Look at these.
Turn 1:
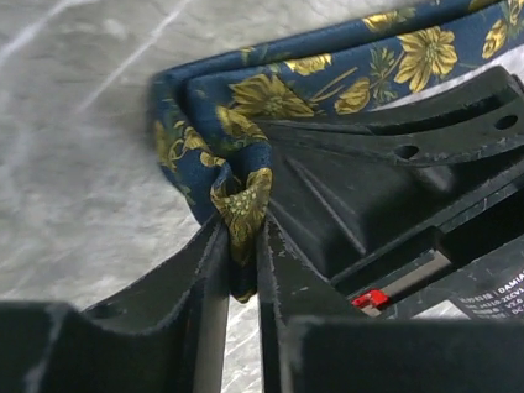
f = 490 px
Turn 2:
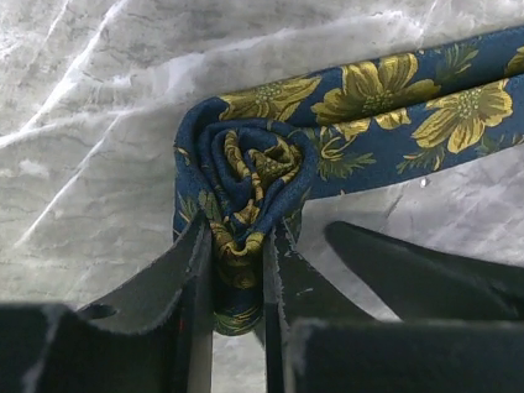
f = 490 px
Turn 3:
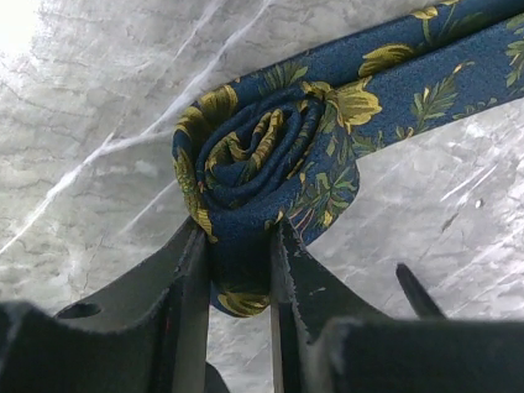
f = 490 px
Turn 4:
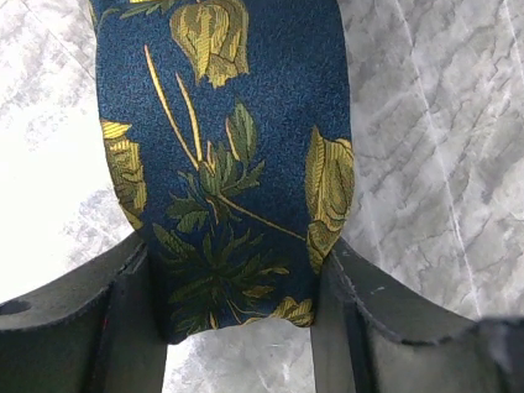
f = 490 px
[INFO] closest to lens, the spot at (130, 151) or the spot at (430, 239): The spot at (130, 151)
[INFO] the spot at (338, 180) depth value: 0.10 m
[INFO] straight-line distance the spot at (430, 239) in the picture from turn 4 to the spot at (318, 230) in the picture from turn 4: 0.08 m
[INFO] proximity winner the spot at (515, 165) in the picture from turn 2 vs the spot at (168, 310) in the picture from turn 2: The spot at (168, 310) in the picture from turn 2
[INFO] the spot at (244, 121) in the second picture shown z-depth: 0.16 m
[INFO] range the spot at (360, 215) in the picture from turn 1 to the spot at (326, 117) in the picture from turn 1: 0.04 m
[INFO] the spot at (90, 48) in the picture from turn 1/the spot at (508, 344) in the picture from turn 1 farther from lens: The spot at (90, 48) in the picture from turn 1
